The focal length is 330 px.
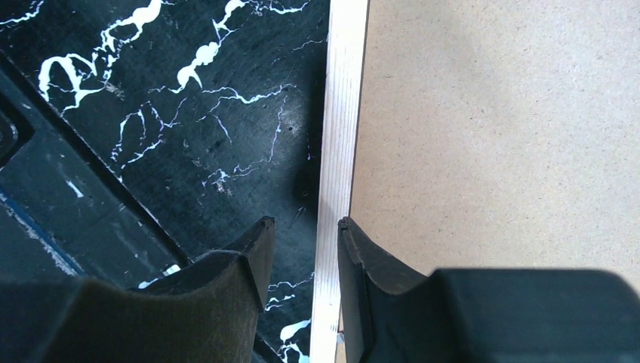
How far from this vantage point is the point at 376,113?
15.8 cm

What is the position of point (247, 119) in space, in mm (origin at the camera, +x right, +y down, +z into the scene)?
(-39, -34, 172)

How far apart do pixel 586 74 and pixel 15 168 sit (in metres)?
0.31

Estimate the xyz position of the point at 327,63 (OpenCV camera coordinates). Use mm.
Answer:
(3, -58, 158)

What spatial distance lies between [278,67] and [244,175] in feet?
0.20

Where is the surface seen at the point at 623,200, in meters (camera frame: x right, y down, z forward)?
(0.151, 0.008, 0.162)

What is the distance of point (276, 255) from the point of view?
0.651 feet

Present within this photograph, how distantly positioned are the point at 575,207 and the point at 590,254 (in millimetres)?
30

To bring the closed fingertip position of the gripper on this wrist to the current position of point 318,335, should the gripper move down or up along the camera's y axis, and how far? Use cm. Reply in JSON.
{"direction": "down", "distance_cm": 7.5}

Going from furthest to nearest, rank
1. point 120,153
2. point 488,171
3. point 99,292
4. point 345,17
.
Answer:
point 120,153 → point 488,171 → point 345,17 → point 99,292

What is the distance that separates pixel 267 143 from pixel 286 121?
0.02 meters

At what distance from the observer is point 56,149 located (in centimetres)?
19.3

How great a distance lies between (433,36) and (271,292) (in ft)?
0.56

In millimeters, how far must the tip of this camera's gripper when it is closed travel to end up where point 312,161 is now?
41

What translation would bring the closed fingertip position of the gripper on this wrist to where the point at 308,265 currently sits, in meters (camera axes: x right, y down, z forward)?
(0.000, 0.031, 0.049)

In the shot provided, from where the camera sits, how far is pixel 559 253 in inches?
6.88

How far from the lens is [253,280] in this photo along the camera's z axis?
0.10 metres

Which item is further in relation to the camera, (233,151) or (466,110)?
(233,151)

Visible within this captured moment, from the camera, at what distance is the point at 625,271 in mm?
175

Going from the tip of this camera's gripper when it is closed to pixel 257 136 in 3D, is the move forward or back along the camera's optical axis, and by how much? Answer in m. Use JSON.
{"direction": "forward", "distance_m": 0.026}

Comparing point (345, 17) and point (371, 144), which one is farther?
point (371, 144)

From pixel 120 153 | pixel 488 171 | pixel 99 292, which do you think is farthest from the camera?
pixel 120 153

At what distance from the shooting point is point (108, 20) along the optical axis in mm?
162

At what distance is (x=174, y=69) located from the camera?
16.8 centimetres

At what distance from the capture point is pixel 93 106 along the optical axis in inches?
7.01

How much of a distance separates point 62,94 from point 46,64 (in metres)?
0.02

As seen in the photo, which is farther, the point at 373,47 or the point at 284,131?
the point at 284,131
